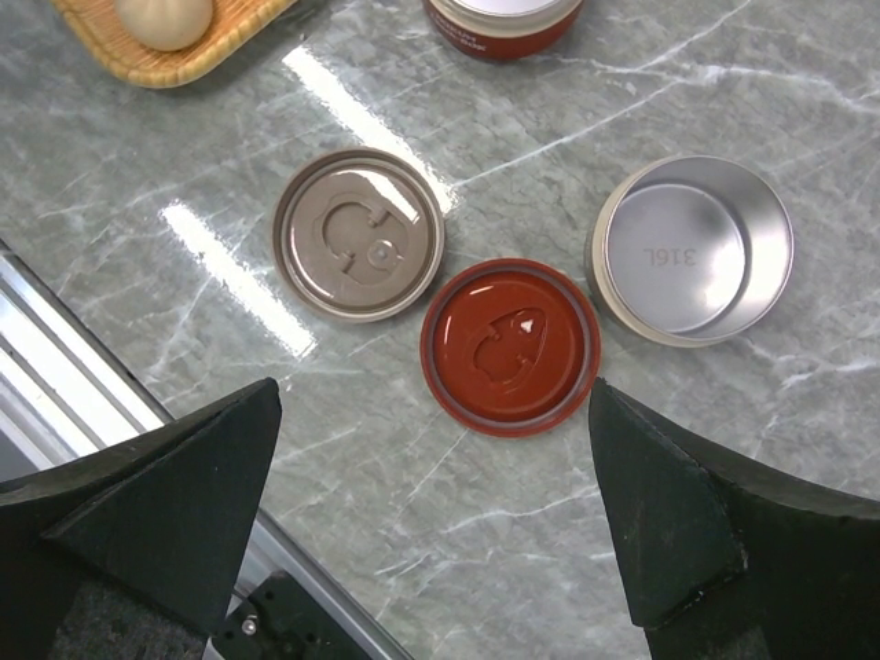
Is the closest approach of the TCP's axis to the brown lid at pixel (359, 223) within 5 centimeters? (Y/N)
N
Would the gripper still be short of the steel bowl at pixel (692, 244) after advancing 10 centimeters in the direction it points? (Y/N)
Y
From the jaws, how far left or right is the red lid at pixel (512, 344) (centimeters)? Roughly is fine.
Right by 5 centimeters
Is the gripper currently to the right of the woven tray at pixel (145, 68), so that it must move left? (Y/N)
Y
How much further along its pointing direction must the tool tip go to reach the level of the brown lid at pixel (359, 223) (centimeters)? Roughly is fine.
21 centimeters
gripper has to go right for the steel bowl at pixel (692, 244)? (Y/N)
Y
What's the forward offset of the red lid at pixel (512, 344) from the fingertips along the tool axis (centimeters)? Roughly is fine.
14 centimeters
